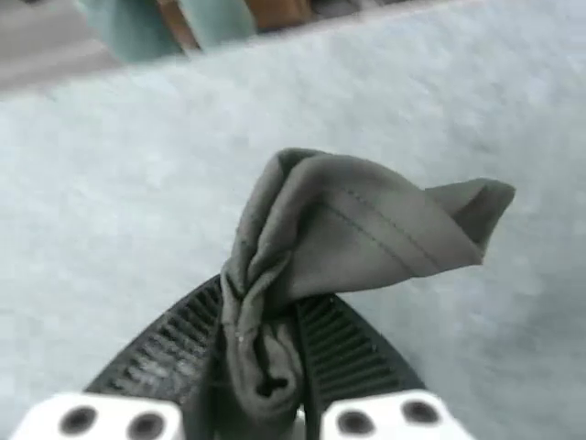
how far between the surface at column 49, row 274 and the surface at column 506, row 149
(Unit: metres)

0.276m

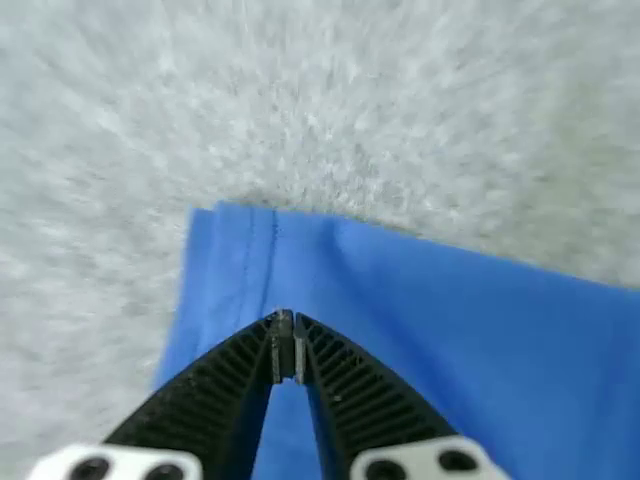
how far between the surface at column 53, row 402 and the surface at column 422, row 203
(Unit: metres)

0.151m

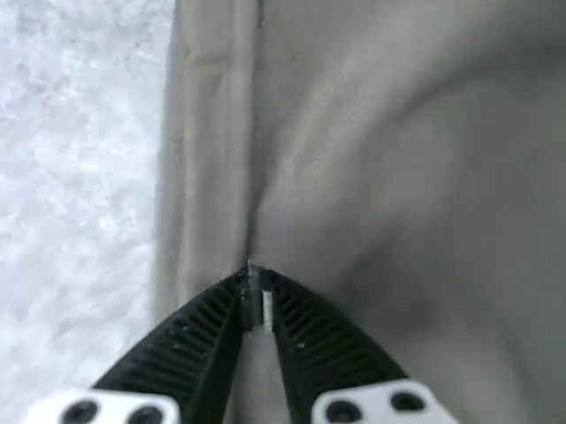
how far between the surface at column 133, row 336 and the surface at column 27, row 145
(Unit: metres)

0.066m

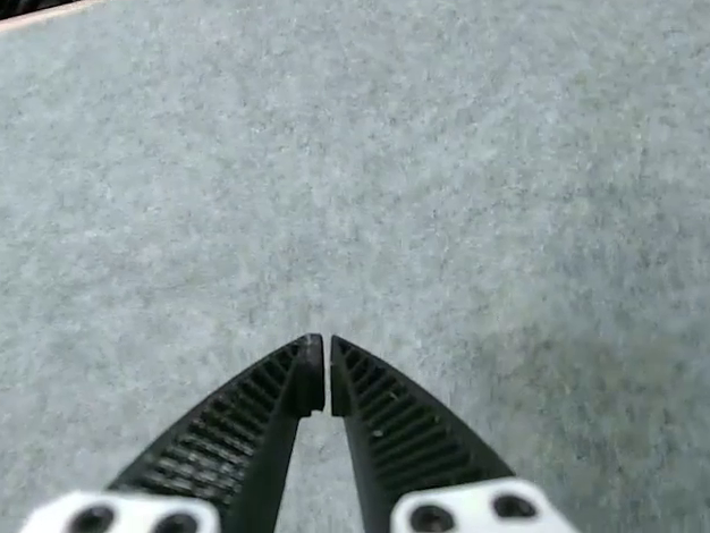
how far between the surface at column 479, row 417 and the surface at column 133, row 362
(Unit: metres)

0.174m

